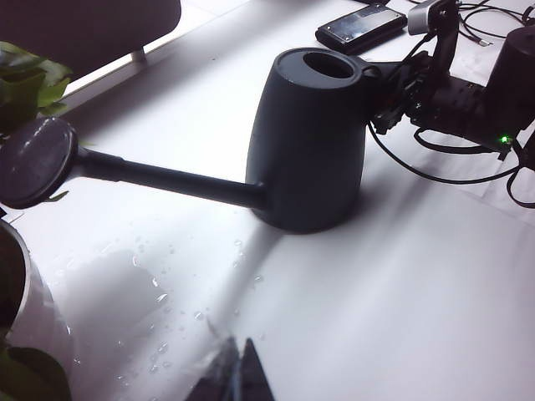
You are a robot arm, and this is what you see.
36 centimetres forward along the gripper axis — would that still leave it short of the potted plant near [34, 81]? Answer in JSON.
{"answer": false}
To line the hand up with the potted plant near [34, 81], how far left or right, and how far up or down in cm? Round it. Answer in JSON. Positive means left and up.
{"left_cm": 14, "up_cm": 3}
